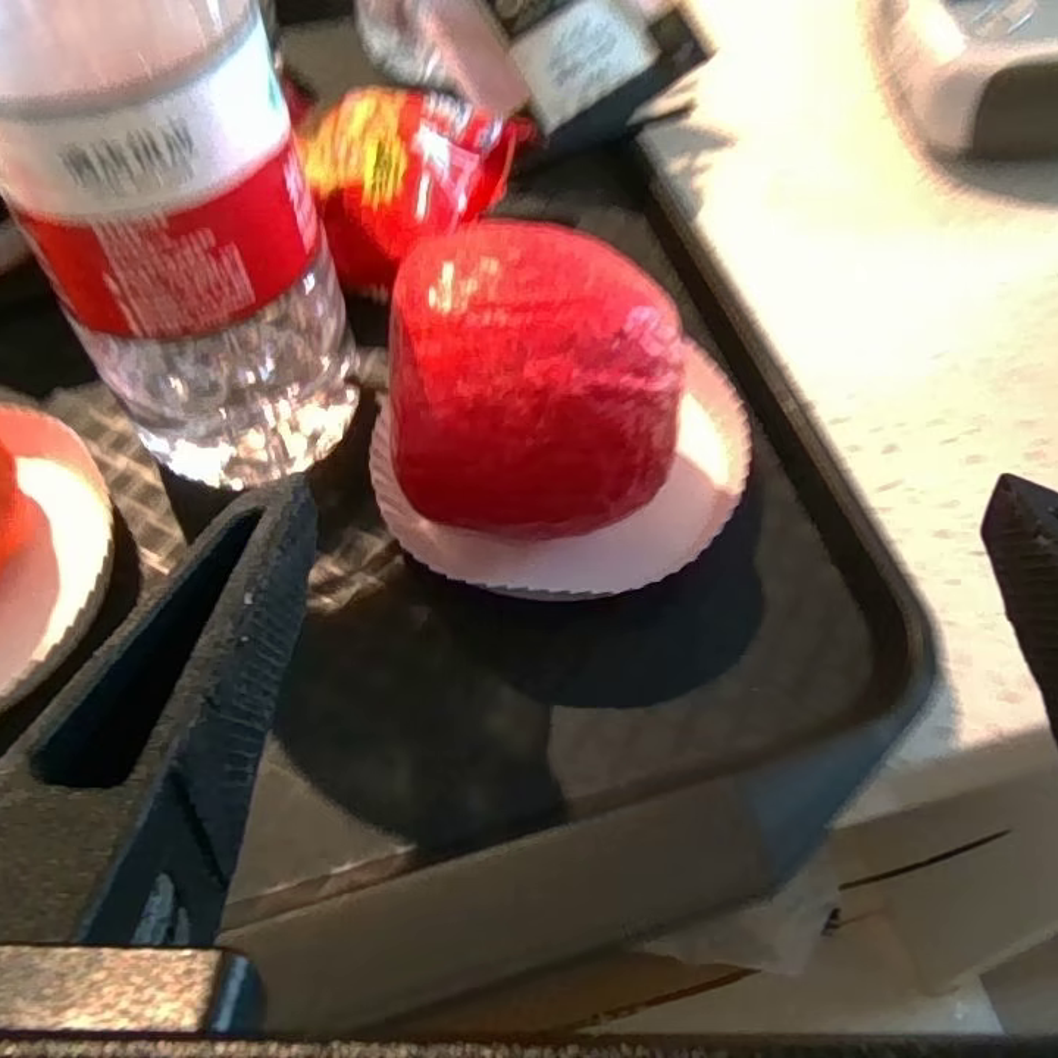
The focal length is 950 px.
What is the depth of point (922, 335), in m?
0.32
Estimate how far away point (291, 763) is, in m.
0.23
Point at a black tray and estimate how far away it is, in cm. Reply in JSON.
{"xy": [563, 769], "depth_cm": 23.0}
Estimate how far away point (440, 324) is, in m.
0.21
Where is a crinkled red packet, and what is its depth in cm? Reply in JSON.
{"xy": [406, 152], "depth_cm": 29.5}
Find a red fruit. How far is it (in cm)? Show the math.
Location: (537, 332)
Edges: (537, 224), (537, 537)
Size in the image = 537 - 224 = 313 px
Actual size ~ 7.7 cm
Distance from the camera = focal length * actual size / size in the image = 950 * 7.7 / 313 = 23.4 cm
